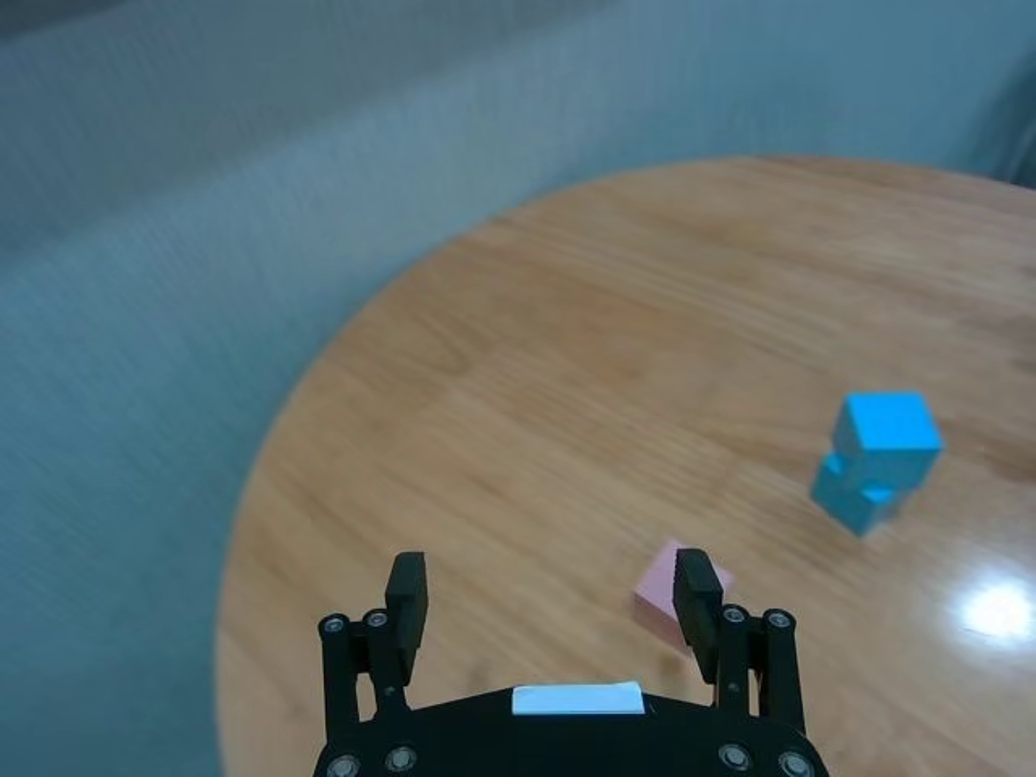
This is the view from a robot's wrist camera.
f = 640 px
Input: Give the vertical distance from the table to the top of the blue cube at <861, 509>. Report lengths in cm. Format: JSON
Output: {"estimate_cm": 3.1}
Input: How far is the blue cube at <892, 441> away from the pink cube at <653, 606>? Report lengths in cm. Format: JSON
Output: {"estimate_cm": 11.7}
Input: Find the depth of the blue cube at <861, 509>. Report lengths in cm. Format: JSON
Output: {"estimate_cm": 27.8}
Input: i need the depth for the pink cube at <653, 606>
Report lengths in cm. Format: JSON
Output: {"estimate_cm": 25.6}
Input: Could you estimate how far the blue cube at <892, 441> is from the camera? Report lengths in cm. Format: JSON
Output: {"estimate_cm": 25.4}
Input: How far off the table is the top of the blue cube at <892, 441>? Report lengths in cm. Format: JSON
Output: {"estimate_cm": 6.0}
